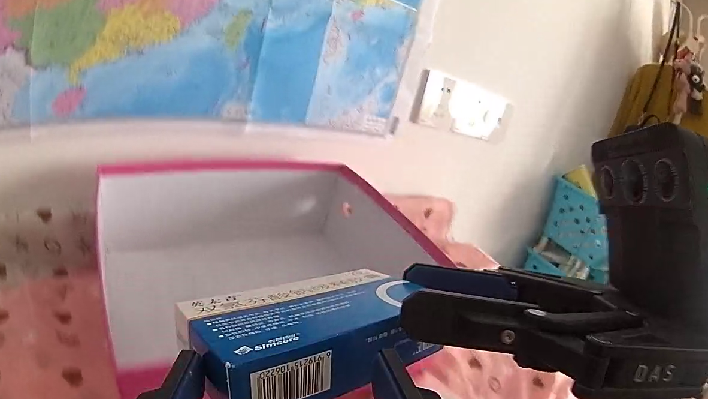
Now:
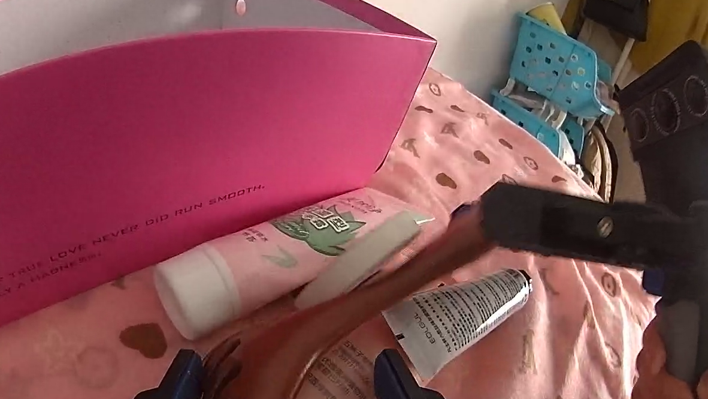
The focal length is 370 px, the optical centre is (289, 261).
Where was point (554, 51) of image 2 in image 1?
[583, 212]
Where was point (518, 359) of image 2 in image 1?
out of view
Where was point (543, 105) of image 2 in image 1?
[569, 260]
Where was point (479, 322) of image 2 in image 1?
out of view
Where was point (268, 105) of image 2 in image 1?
hidden
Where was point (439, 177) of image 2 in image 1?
[471, 361]
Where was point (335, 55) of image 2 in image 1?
hidden
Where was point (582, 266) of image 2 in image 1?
out of view
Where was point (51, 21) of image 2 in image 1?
[207, 198]
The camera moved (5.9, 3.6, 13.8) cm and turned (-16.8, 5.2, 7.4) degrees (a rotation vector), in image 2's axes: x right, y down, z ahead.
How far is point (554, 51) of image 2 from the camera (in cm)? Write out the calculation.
In image 1: (583, 212)
Lens distortion: too large to triangulate
Depth by eye: about 54.9 cm
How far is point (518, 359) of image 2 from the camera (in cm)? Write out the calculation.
In image 1: out of view, so can't triangulate
Depth by eye: about 15.3 cm
